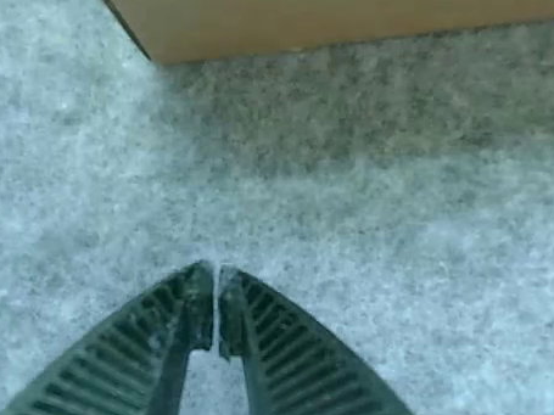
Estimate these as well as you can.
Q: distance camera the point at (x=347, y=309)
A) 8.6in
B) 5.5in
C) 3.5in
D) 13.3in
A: B) 5.5in
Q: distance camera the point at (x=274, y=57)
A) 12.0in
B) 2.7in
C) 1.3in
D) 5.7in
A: D) 5.7in
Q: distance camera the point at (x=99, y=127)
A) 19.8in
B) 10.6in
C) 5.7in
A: C) 5.7in
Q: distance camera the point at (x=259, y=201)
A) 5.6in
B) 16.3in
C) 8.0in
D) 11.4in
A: A) 5.6in
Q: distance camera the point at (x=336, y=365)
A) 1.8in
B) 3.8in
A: B) 3.8in
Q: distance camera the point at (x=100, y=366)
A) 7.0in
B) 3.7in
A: B) 3.7in
